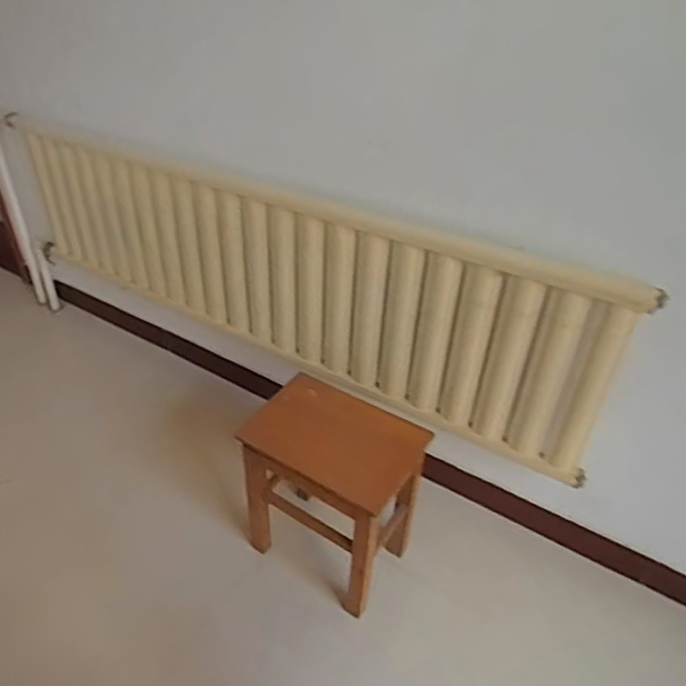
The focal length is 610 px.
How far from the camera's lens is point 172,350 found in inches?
83.42

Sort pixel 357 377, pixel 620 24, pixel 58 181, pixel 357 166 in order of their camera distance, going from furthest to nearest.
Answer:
pixel 58 181
pixel 357 377
pixel 357 166
pixel 620 24

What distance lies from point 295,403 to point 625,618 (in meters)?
0.99

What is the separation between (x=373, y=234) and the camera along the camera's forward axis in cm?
138.7

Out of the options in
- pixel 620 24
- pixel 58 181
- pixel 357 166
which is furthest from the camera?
pixel 58 181

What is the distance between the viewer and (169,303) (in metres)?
1.89

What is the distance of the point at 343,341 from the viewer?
162.3 cm

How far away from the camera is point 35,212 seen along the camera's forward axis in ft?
6.69

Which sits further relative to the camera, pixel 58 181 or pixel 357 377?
pixel 58 181

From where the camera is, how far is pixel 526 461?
4.976 feet

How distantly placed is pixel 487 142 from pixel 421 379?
59.3 centimetres

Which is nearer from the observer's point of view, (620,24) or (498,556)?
(620,24)

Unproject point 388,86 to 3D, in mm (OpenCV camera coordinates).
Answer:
(83, -515, 1253)

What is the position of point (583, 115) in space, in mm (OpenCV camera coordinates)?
(369, -360, 1035)

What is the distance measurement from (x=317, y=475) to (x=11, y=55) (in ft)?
4.94

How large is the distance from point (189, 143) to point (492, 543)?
1.34m

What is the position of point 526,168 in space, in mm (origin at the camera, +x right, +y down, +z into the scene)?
(319, -315, 1168)

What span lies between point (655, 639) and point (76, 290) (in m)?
2.08

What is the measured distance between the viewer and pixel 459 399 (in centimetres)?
152.9

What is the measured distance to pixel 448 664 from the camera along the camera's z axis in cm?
170.9

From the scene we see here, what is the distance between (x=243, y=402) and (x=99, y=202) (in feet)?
2.57

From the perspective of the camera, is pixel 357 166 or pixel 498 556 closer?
pixel 357 166

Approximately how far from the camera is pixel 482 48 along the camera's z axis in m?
1.10
